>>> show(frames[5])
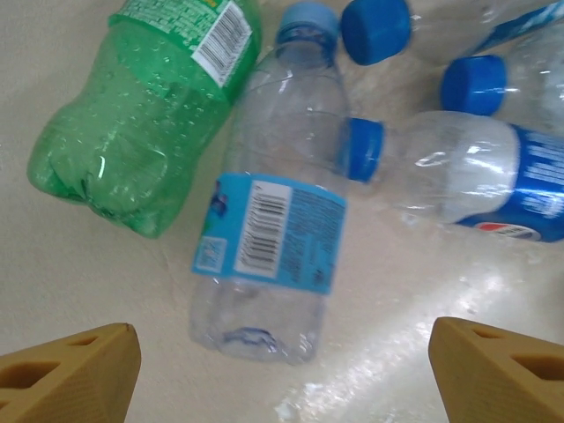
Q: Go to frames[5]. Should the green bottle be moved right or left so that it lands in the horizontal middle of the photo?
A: right
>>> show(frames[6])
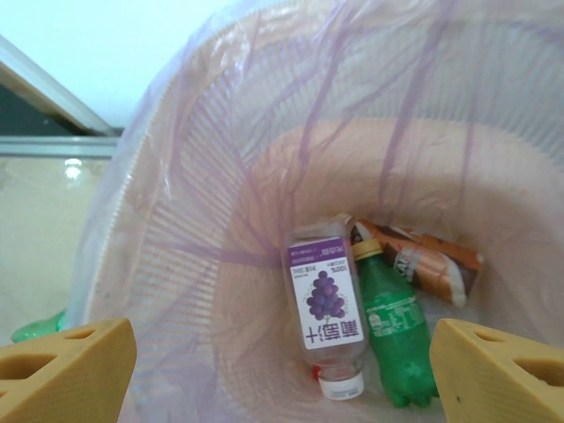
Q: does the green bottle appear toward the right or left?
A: right
